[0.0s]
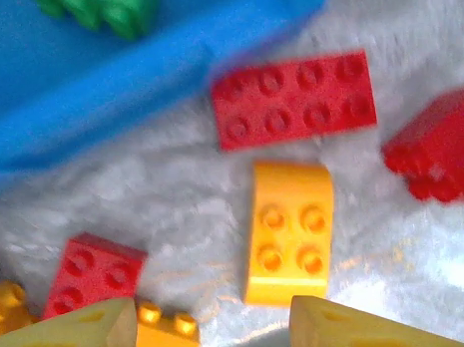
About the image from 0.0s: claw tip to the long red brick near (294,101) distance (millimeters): 95
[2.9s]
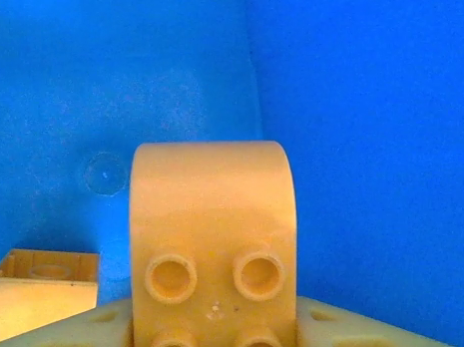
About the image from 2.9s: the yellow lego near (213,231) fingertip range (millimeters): 31
